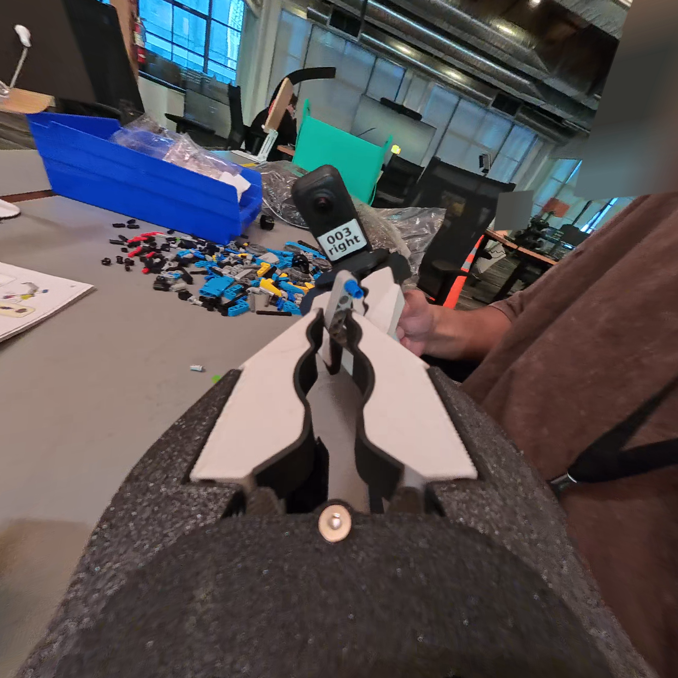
Input: If you stretched a string from point (554, 52) straight to point (79, 85), how long would it be? Tell me briefly.
Output: Roughly 590 cm.
Input: Is point (3, 673) nearer the camera than point (441, 27), or is it the reverse? Answer in a sentence.
Output: Point (3, 673) is closer to the camera.
Input: How much greater is the camera distance to point (554, 52) than to point (324, 193)? Tell me briefly.
Output: Around 359 cm, I think.
Input: How far off is point (3, 673) from point (563, 78)? Tell me briefly.
Output: Looks like 628 cm.
Input: From the camera's point of view, is point (79, 85) or point (548, 71) farther away? Answer in a sentence.
Output: It's point (548, 71).
Input: Depth reading at point (563, 78)? Tell me briefly.
Output: Around 395 cm.
Input: Estimate how far point (548, 71) lies from point (441, 27) in the physical scene. Tell me briefly.
Output: Straight line: 160 cm.
